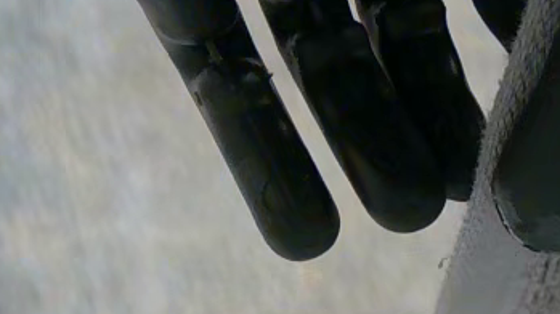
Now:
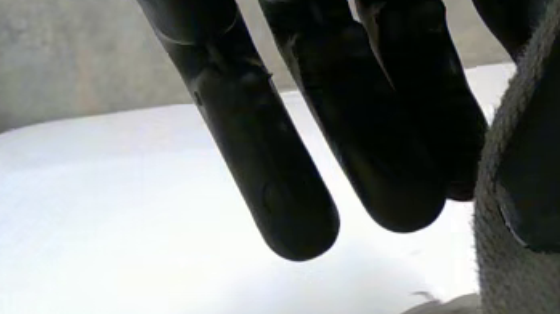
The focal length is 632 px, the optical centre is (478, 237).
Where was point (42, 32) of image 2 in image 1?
[65, 296]
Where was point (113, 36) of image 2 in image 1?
[133, 296]
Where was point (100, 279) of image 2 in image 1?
out of view
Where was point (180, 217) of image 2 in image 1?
out of view
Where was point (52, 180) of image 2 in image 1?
out of view
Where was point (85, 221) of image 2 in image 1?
out of view
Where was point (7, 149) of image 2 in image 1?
out of view
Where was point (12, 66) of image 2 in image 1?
out of view
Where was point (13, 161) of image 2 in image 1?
out of view
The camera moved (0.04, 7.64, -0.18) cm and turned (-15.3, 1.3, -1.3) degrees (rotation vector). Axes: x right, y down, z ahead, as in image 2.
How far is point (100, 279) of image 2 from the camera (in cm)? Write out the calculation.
Same point in image 1: out of view, so can't triangulate
Estimated depth ≈ 29.8 cm
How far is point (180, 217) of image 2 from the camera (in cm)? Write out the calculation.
Same point in image 1: out of view, so can't triangulate
Estimated depth ≈ 35.7 cm
